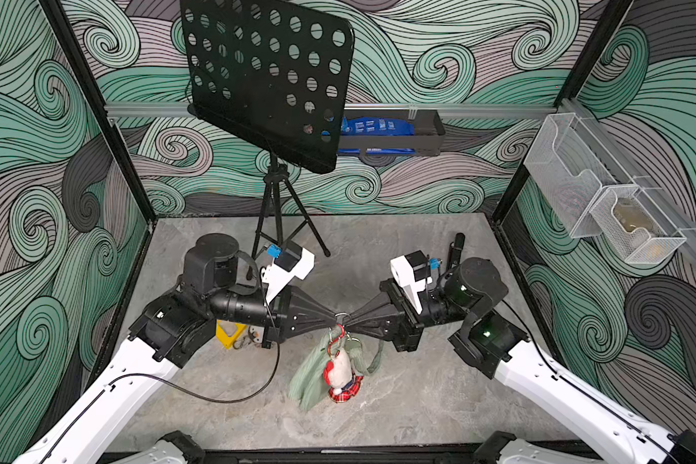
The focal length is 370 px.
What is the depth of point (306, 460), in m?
0.78
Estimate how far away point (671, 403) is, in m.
0.69
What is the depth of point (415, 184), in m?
1.18
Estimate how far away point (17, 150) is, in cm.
71.5
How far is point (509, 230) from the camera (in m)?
1.23
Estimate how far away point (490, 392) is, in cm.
86.0
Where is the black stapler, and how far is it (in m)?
(456, 247), 1.104 m
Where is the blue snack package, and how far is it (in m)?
(361, 125), 0.944 m
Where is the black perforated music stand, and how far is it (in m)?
(277, 74), 0.683 m
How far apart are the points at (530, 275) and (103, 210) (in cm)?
125.3
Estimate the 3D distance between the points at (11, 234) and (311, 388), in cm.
62.9
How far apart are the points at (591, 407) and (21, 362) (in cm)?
94.2
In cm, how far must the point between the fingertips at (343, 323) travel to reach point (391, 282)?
10.1
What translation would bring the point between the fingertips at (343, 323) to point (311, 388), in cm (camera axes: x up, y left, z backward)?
-9.9, 4.8, -0.5
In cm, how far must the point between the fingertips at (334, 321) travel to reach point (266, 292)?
11.0
